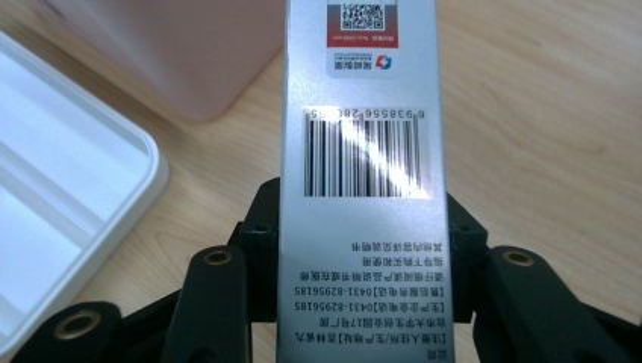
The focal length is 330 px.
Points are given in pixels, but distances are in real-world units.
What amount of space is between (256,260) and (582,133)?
26.6 centimetres

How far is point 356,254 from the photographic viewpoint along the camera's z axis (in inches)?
2.79

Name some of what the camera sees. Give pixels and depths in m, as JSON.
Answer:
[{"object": "carton", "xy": [356, 152], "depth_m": 0.075}]

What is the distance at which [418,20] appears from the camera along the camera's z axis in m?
0.08

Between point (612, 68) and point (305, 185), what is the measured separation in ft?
0.99

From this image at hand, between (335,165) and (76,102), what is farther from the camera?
(76,102)

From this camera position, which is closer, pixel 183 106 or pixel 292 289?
pixel 292 289

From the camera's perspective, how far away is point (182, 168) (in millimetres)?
235

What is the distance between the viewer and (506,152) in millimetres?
235

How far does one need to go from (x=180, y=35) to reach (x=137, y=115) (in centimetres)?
10.7

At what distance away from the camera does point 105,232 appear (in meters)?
0.20

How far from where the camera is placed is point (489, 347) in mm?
68

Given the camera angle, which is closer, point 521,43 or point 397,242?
point 397,242

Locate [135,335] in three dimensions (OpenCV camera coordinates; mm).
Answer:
(-35, 29, 62)

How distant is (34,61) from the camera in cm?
23.3

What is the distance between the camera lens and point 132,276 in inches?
8.48

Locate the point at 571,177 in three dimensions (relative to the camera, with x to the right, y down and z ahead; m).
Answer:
(0.176, -0.002, 0.229)
